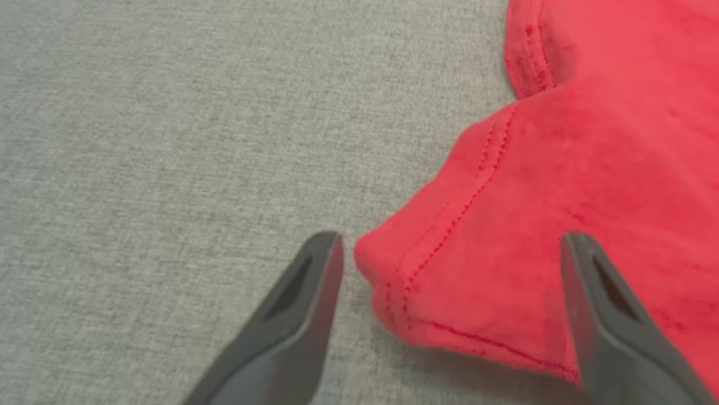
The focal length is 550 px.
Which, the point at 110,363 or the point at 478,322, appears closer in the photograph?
the point at 478,322

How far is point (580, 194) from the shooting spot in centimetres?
13.0

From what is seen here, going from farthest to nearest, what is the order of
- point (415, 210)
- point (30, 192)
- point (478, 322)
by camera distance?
1. point (30, 192)
2. point (415, 210)
3. point (478, 322)

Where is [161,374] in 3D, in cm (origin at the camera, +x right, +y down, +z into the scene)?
(-4.5, 4.0, 13.1)

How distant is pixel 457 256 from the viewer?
0.117 metres

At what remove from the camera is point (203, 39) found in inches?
8.82

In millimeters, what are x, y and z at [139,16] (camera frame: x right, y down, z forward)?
(-90, -77, 240)

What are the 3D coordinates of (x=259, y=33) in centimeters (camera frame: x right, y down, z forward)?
(-3.9, -6.7, 22.6)

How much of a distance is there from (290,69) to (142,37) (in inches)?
2.57

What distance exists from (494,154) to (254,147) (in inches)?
3.10

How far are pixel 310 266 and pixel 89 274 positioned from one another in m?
0.083

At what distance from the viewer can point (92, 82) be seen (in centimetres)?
20.8

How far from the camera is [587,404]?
0.387 ft

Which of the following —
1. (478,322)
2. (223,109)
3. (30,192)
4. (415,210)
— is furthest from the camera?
(223,109)

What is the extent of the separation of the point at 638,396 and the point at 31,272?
0.488 ft

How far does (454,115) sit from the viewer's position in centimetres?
18.6

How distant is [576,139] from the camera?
0.446 feet

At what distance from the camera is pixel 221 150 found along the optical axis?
179mm

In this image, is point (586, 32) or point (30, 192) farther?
point (586, 32)

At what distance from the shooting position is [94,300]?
0.145 meters

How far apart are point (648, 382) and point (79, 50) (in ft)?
0.749

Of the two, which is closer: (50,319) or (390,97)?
(50,319)

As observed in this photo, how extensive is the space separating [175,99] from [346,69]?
6.0cm
